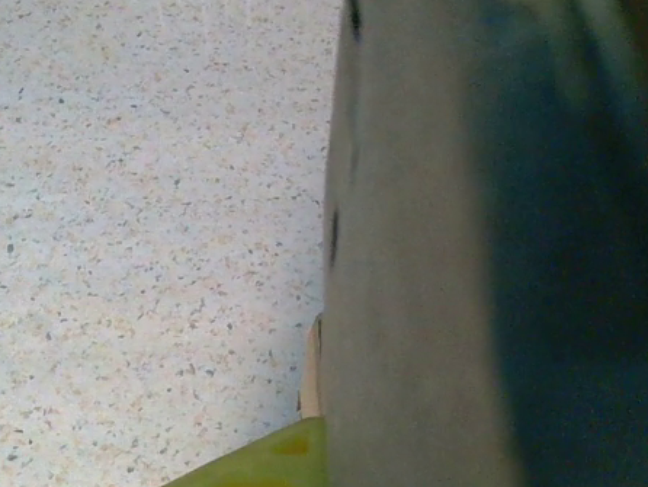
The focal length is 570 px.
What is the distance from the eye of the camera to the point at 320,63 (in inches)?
15.57

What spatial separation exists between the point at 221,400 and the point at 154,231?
103 millimetres

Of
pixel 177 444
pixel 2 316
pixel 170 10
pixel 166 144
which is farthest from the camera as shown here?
pixel 170 10

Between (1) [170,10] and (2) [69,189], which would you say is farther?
(1) [170,10]

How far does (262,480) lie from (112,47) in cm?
37.8

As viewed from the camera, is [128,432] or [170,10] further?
[170,10]

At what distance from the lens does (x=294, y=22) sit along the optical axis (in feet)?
1.356

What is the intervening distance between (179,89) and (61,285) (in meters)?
0.149

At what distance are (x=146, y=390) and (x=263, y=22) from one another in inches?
10.63

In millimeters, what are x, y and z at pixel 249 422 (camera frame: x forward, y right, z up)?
(276, -36, -87)

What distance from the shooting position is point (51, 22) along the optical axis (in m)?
0.391

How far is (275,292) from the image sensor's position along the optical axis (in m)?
0.310

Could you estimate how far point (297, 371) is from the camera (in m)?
0.289

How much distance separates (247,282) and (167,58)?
0.176m

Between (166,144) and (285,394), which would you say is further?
(166,144)

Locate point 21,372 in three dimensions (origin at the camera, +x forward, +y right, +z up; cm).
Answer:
(27.7, -14.7, -6.3)

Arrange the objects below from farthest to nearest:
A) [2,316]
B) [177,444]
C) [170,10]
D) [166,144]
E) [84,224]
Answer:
[170,10]
[166,144]
[84,224]
[2,316]
[177,444]

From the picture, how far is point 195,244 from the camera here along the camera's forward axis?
31.9 cm

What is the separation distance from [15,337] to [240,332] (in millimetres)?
111

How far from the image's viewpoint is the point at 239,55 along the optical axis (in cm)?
39.2

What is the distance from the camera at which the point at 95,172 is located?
1.103 ft

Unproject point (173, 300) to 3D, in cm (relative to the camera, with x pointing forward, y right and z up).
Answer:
(30.2, -7.9, -3.0)

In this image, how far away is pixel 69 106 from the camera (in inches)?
14.07
